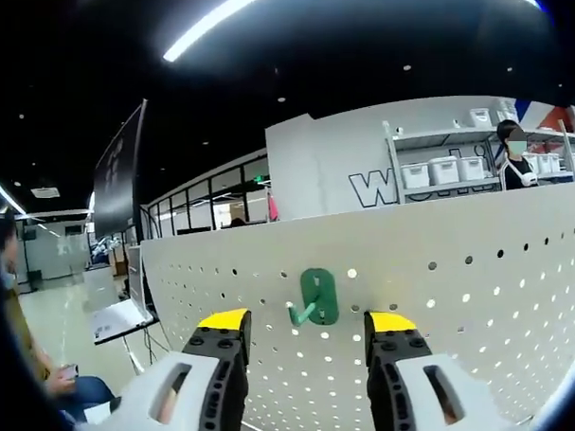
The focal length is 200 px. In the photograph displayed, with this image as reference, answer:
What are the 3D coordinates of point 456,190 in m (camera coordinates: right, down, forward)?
(2.085, -0.324, 1.833)

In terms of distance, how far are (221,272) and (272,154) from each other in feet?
9.37

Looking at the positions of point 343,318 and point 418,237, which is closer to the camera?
point 418,237

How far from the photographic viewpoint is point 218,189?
4276mm

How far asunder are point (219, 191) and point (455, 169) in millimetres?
4240

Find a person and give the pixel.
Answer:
(519, 157)

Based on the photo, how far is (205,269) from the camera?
0.625ft

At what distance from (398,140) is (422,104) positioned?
1059mm

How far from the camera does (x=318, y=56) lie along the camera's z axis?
157.2 cm

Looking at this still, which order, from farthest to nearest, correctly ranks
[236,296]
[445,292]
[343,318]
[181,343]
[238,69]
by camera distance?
1. [238,69]
2. [181,343]
3. [236,296]
4. [343,318]
5. [445,292]

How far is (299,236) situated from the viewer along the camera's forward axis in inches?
5.33

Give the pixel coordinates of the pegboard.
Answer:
[483,308]

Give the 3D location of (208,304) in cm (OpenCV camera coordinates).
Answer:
(-8.9, 9.7, 19.5)

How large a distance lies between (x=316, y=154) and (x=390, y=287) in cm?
273.1

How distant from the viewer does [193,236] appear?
19.6 cm

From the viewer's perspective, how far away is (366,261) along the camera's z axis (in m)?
0.11

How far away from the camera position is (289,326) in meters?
0.14

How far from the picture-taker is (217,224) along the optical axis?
4336 millimetres

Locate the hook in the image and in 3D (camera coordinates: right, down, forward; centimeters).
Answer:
[316, 298], at (2.0, 5.9, 13.1)

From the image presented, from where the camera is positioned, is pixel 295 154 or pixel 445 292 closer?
pixel 445 292
